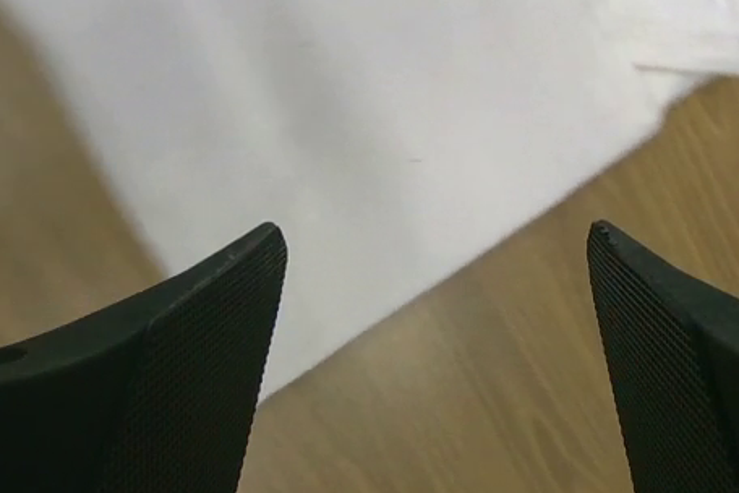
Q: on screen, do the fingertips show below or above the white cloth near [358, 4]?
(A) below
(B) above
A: (A)
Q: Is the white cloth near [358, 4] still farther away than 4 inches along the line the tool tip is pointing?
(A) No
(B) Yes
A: (B)
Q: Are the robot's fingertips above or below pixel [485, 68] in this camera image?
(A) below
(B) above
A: (A)
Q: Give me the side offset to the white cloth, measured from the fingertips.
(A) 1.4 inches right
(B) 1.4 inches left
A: (B)
